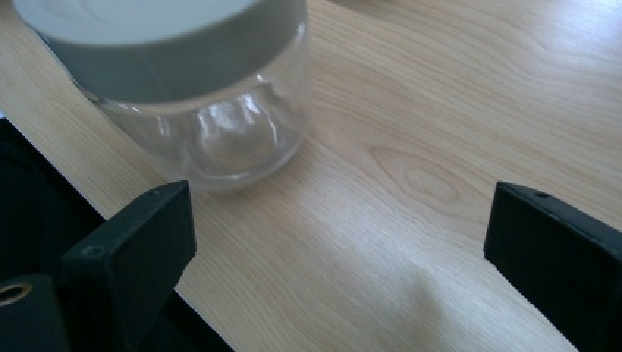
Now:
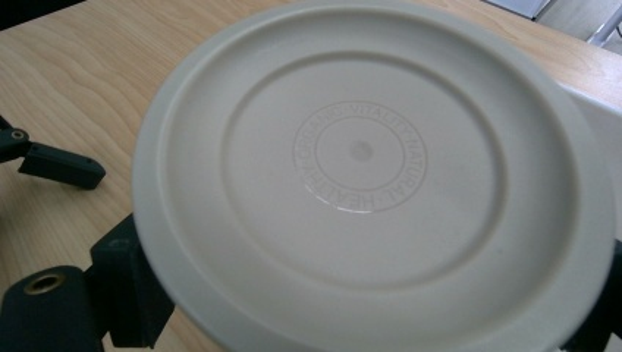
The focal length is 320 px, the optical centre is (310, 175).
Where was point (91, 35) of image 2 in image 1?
out of view
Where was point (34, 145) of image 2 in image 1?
moved
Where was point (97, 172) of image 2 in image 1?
moved
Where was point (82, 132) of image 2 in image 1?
out of view
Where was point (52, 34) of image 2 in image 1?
out of view
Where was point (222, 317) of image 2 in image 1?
out of view
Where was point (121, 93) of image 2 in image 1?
out of view
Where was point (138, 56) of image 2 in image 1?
out of view
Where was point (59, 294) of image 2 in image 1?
on the gripper
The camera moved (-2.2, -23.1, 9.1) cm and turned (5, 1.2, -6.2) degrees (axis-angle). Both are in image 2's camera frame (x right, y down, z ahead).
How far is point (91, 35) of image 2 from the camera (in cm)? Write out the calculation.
In image 1: out of view, so can't triangulate
Depth by eye ≈ 31.2 cm
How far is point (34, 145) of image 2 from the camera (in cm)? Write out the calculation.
In image 1: it moved, so can't triangulate
Depth by eye ≈ 18.3 cm
